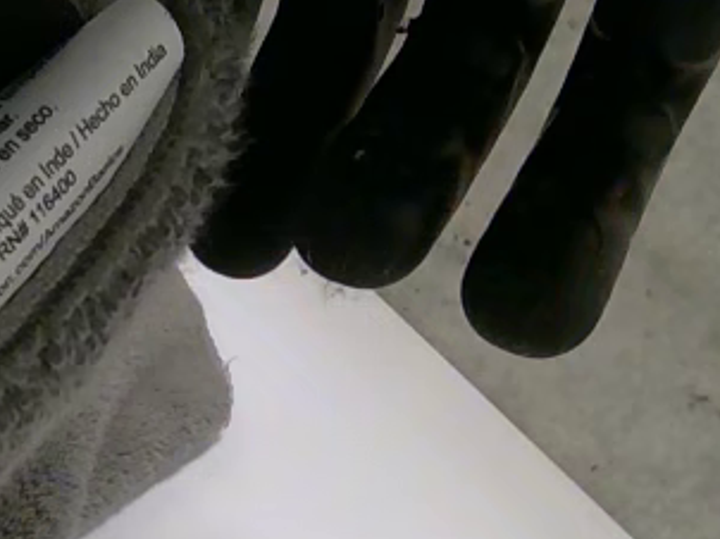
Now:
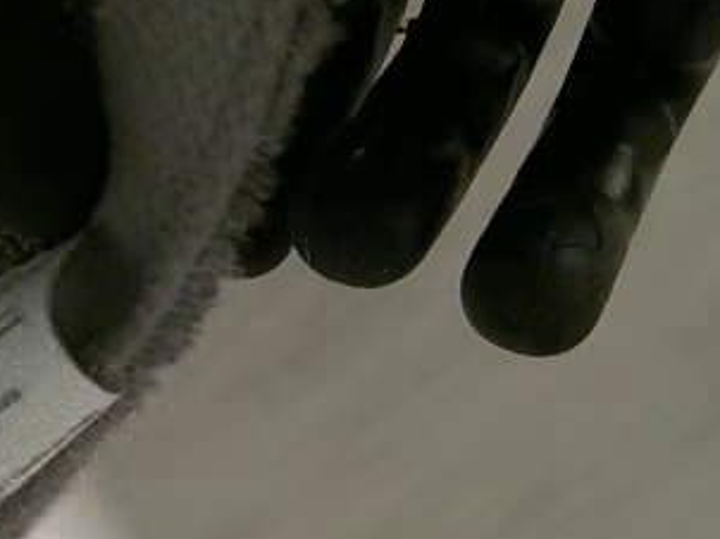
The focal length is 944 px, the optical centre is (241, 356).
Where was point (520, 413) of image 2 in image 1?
out of view
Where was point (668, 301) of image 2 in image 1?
out of view
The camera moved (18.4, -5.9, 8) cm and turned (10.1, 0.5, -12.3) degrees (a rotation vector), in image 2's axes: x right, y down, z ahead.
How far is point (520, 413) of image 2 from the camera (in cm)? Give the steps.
In image 1: out of view, so can't triangulate
Estimated depth ≈ 57.2 cm
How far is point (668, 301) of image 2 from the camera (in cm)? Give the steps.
In image 1: out of view, so can't triangulate
Estimated depth ≈ 54.6 cm
